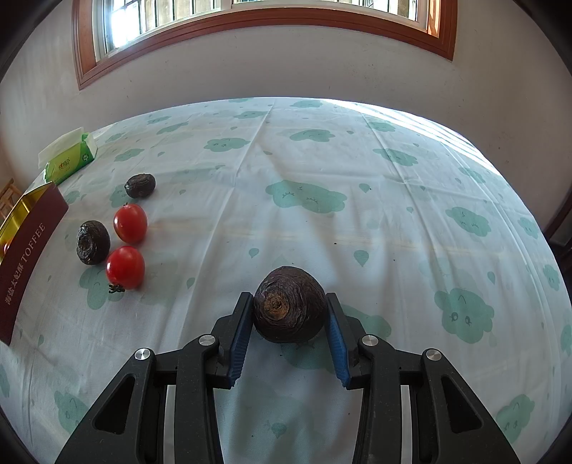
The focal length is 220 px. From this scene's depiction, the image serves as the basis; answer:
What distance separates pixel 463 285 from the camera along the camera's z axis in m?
0.131

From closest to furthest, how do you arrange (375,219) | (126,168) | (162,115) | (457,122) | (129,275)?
(129,275) → (375,219) → (126,168) → (162,115) → (457,122)

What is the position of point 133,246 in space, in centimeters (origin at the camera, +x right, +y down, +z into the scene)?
(-13.2, 0.4, 15.7)

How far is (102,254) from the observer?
0.459 feet

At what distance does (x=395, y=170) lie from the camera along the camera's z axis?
0.231 meters

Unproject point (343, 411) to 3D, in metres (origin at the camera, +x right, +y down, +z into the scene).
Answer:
(0.029, 0.088, 0.086)

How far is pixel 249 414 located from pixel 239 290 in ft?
0.250

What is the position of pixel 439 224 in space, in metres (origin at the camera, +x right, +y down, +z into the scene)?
(0.147, -0.016, 0.174)

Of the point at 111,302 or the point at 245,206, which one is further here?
the point at 245,206

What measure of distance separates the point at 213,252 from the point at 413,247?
0.155 meters

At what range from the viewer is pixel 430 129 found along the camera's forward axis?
14.30 inches

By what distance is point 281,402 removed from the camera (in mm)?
91

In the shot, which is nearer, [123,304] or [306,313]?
[306,313]

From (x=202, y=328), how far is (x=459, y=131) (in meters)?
0.965

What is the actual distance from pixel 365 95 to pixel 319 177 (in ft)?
1.945

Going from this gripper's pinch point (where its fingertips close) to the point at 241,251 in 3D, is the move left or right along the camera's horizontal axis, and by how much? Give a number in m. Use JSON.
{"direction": "left", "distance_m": 0.033}

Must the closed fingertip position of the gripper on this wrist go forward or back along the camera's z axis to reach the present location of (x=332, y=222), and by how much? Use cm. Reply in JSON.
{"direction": "forward", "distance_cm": 4.3}

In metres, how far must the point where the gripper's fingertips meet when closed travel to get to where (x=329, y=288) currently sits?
0.028

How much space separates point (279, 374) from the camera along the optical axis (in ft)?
0.332

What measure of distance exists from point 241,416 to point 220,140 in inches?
12.26

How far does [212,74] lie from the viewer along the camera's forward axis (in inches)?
21.82

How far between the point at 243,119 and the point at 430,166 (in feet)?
1.015

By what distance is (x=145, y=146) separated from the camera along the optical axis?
294 millimetres

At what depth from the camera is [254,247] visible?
0.156 m

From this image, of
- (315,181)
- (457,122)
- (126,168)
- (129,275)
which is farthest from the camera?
(457,122)

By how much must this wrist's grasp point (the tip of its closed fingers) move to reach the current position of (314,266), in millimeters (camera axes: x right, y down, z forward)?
(18, -20, 17)

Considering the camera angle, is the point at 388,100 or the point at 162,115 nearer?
the point at 162,115
